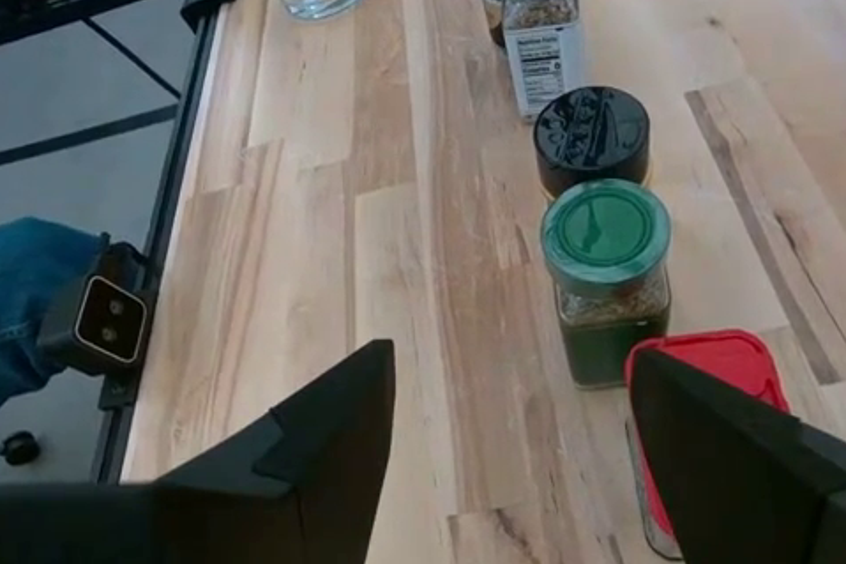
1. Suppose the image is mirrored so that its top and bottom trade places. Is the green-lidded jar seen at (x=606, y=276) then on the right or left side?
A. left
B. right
B
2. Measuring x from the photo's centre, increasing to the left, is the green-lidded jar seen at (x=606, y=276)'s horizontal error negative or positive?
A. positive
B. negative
B
